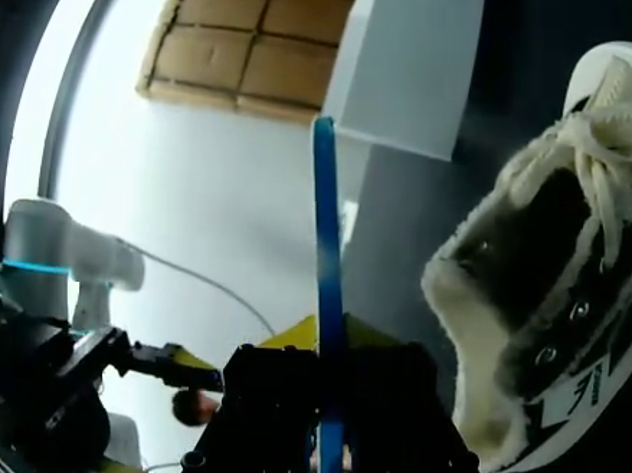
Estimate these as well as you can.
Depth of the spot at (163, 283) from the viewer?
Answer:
1.61 meters
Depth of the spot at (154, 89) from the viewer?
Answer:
1.29 meters
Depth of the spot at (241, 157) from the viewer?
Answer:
1.50 meters
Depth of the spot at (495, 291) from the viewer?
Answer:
0.09 meters
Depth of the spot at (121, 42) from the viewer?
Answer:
1.30 meters
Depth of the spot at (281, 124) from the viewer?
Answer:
1.47 meters
